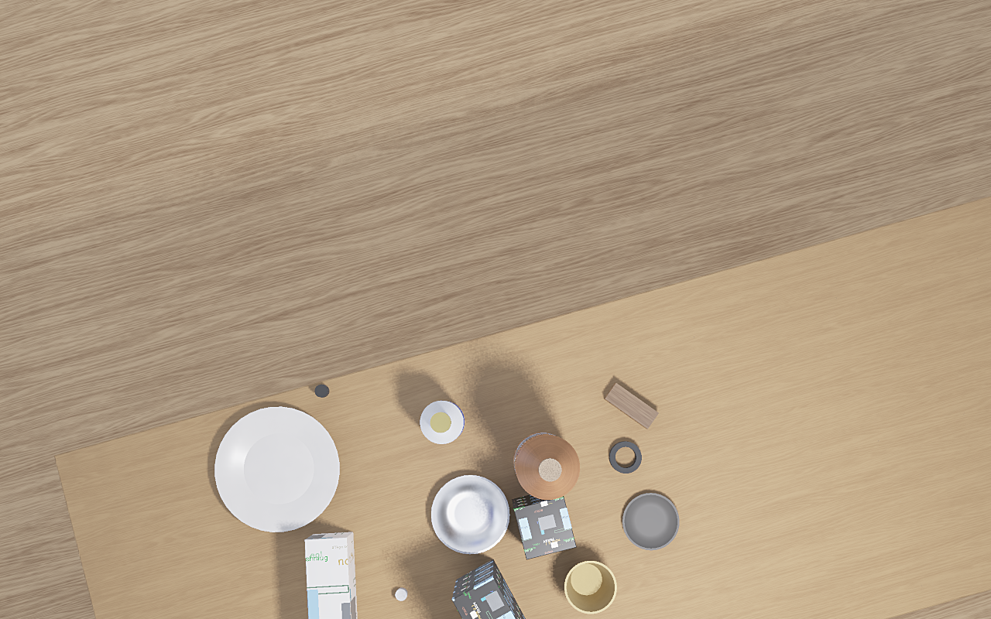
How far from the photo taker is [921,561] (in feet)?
6.952

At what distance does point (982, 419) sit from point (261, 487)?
1108 millimetres

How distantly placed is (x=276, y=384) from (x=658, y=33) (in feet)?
3.813

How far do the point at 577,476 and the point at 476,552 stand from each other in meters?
0.282

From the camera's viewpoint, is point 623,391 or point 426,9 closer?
point 623,391

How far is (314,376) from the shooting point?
3.083 m

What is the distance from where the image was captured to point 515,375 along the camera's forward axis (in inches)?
84.19

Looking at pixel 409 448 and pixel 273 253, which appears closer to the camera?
pixel 409 448

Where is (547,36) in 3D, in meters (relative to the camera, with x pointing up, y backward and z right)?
(0.615, -3.138, 0.118)

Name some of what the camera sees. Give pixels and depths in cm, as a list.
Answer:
- bowl (650,521): 211.9 cm
- cap (321,391): 211.4 cm

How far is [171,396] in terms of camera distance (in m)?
3.080

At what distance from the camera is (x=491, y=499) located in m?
2.119

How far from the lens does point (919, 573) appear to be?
6.947 ft

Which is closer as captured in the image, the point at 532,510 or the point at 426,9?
the point at 532,510

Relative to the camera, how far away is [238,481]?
211.8 cm

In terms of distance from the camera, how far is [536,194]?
3.112m

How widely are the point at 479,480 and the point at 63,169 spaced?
149.4 centimetres

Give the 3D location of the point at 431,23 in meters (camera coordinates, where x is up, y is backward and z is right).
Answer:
(0.646, -3.140, -0.144)
